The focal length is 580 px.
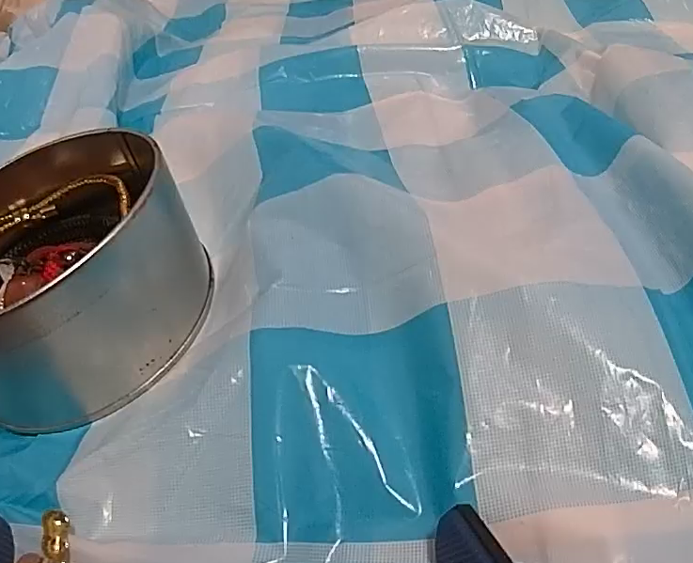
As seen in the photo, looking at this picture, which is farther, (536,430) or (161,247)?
(161,247)

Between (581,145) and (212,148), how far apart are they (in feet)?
0.486

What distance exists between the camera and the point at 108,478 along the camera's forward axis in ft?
0.431

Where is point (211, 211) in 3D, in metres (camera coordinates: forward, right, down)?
(0.210, -0.049, -0.027)

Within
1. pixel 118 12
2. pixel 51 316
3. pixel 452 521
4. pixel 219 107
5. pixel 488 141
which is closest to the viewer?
pixel 452 521

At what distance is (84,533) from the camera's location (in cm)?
12.0

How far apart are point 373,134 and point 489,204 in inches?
3.41

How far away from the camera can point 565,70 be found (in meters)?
0.258

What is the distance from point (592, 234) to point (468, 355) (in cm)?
5.7

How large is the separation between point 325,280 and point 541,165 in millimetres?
85

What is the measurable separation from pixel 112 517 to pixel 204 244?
10.5 centimetres

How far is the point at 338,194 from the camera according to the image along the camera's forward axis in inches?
7.09

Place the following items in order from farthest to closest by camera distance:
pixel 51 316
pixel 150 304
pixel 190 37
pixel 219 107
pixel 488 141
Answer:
1. pixel 190 37
2. pixel 219 107
3. pixel 488 141
4. pixel 150 304
5. pixel 51 316

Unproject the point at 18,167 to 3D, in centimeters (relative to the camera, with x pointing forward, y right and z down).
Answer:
(19.0, -12.0, -4.7)

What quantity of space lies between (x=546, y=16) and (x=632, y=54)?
13.7 centimetres

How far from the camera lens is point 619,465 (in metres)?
0.111

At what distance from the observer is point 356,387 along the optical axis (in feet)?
0.449

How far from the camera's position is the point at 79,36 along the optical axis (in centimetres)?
31.6

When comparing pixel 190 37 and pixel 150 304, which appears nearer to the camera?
pixel 150 304

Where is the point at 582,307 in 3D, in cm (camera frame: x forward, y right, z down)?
(13.8, 6.0, 0.5)

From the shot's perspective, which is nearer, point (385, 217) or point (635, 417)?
point (635, 417)

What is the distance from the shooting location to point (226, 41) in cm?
39.9

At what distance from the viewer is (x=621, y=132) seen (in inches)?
7.24
